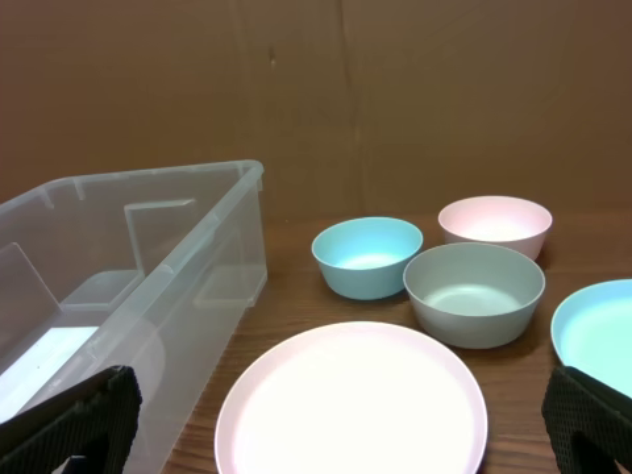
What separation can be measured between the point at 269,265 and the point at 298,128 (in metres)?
0.200

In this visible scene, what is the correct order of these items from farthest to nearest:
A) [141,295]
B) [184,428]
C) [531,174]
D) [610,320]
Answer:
[531,174] > [610,320] > [184,428] > [141,295]

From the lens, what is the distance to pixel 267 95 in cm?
59.0

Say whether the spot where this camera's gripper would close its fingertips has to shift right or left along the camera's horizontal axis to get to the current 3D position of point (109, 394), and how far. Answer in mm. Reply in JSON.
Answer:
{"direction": "left", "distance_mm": 45}

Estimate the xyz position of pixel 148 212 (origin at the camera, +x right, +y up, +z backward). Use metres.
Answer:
(-0.197, 0.029, -0.512)

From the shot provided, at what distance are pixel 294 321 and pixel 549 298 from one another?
0.815ft

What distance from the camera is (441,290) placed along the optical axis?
42.5 cm

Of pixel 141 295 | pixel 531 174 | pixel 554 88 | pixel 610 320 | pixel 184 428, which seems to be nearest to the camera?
pixel 141 295

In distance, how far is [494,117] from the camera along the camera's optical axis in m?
0.534

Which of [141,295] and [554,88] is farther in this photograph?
[554,88]

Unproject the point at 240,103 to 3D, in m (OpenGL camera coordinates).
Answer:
(-0.105, 0.188, -0.604)

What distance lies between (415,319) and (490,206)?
0.211 m

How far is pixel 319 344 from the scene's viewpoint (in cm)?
37.6

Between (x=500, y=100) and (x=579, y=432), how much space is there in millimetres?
523

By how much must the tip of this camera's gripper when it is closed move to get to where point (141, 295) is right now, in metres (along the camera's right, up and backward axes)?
(-0.112, -0.002, -0.175)

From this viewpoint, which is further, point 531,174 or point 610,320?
point 531,174

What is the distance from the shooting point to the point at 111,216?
528 millimetres

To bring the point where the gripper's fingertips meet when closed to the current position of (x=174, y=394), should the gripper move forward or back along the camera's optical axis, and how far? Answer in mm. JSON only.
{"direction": "forward", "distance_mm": 213}

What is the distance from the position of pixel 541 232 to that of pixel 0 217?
21.83 inches

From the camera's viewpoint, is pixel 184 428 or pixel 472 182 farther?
pixel 472 182

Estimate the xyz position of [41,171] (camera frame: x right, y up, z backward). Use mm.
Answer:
(-465, 111, -742)

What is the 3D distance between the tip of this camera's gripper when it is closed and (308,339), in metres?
0.288

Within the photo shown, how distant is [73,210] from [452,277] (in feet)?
1.471

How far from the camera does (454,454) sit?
0.883 ft

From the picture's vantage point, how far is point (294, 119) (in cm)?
59.8

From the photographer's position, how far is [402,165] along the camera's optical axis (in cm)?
59.3

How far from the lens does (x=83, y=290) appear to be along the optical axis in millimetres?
535
